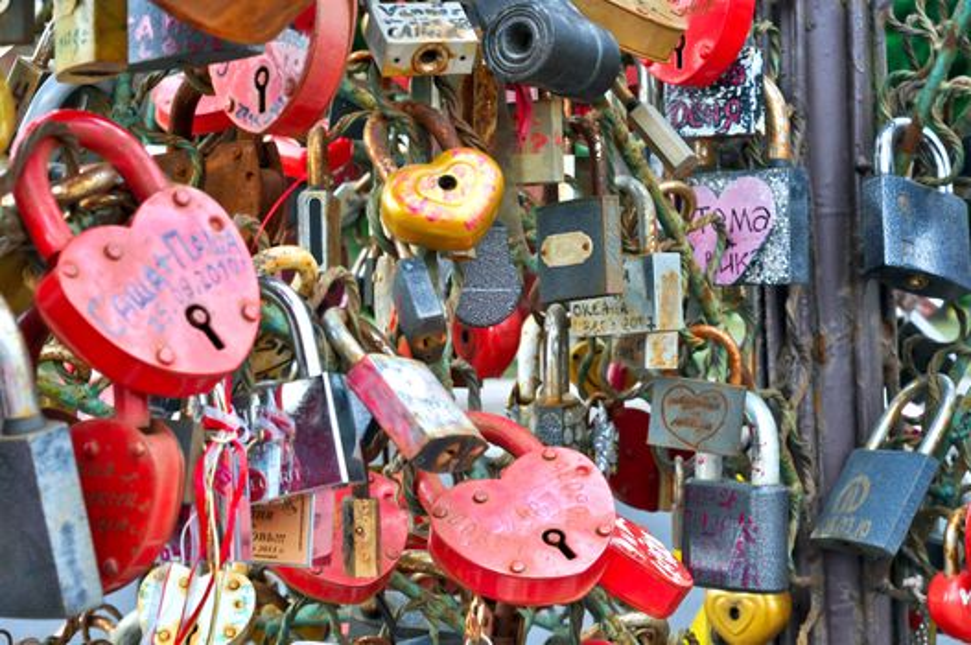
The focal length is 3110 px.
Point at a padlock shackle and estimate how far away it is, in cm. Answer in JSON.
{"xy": [98, 144], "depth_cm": 103.4}
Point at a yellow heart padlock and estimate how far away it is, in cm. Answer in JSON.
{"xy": [435, 187], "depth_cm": 122.8}
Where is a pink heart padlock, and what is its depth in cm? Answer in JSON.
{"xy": [139, 269], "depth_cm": 100.4}
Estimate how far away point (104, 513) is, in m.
1.004
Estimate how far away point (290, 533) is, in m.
1.195
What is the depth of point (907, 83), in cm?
182.4
